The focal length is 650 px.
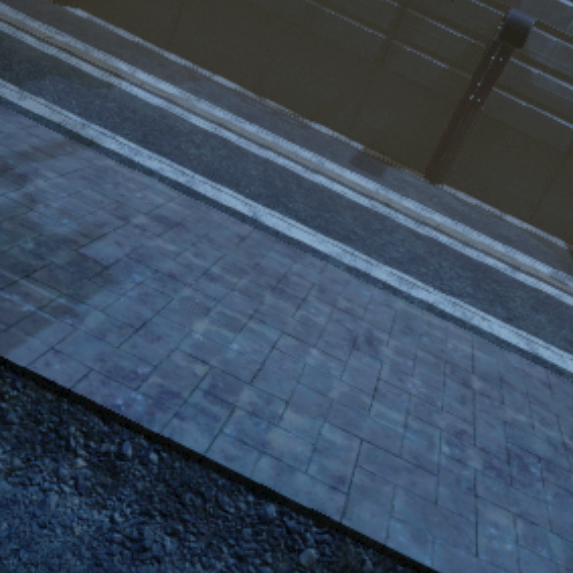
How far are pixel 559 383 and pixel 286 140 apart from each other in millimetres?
9035

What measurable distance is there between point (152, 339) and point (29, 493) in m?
1.76

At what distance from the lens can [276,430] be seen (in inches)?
245

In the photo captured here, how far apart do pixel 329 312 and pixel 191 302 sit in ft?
6.45

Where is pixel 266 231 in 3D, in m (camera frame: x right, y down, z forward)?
(-0.27, -0.90, 10.26)

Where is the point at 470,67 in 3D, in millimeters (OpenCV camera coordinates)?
(5185, -6148, 17184)

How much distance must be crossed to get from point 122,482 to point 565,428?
18.7ft

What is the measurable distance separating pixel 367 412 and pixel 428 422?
79 centimetres

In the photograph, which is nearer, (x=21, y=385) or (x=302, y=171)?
(x=21, y=385)

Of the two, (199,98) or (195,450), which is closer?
(195,450)

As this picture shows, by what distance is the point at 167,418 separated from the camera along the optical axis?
5844 millimetres

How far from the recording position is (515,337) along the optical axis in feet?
34.2

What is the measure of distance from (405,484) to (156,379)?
2.53 m

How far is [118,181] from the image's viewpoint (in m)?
9.79

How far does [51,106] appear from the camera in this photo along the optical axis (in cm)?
1146

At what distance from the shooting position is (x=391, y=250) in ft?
38.7

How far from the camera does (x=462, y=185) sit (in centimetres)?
1859

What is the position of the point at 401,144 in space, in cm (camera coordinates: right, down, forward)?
(348, -425, 1866)

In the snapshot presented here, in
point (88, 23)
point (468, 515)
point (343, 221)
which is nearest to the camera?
point (468, 515)

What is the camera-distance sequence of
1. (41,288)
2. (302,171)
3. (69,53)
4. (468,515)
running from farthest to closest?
1. (69,53)
2. (302,171)
3. (41,288)
4. (468,515)

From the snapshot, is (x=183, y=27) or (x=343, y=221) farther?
(x=183, y=27)

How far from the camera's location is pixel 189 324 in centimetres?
720

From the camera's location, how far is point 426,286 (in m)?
10.9
